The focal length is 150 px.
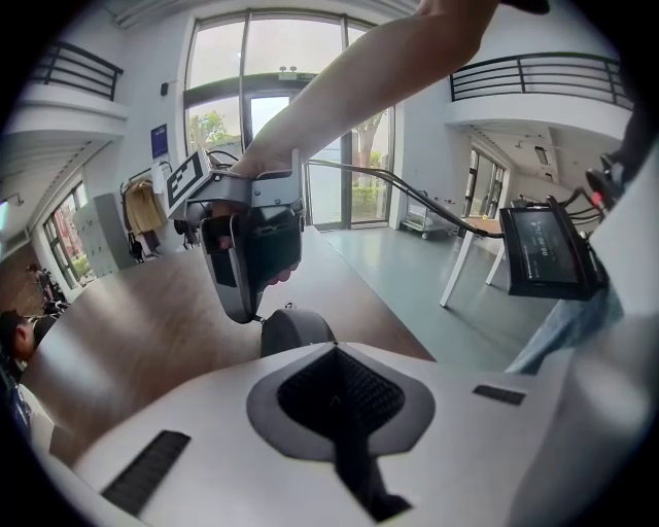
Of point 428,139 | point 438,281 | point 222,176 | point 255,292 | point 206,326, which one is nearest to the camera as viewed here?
point 222,176

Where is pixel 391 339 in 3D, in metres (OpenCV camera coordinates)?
(0.072, 0.091, 0.178)

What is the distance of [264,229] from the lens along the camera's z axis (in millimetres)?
145

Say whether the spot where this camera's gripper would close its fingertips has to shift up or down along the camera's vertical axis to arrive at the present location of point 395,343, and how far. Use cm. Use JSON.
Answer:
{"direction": "down", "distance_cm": 4.1}

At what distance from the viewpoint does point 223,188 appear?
0.112 metres

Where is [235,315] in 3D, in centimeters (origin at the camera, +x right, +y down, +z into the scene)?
(-9.7, 4.9, 13.5)

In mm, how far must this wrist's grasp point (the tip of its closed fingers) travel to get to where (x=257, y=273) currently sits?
106

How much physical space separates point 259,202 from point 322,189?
267.8 centimetres

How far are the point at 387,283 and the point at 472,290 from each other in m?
0.926

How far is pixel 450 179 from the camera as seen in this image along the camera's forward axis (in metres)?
2.703

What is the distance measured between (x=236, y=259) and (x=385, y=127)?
3.383m

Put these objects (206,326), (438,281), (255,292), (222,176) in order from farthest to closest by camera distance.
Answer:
(438,281), (206,326), (255,292), (222,176)

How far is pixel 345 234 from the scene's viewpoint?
2714mm

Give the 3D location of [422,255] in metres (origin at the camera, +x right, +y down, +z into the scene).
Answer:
(1.209, -0.145, 1.953)

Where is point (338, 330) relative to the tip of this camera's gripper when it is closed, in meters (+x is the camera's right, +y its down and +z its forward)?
(-0.002, 0.030, 0.083)

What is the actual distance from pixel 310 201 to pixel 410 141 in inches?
82.03

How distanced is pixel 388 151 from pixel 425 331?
2.981 meters

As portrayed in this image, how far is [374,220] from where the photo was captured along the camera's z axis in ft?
10.013

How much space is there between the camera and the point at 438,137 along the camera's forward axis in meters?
2.184

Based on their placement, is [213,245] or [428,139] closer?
[213,245]

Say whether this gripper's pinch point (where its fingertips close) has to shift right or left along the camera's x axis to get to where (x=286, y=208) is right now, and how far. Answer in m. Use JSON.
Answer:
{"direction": "left", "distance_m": 0.052}

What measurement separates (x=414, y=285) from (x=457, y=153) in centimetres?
345.5

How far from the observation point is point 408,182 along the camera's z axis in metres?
2.510

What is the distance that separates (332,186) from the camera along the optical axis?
8.247ft

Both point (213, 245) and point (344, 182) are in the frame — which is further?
point (344, 182)

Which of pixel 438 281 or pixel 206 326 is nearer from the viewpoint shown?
pixel 206 326

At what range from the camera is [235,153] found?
1807 mm
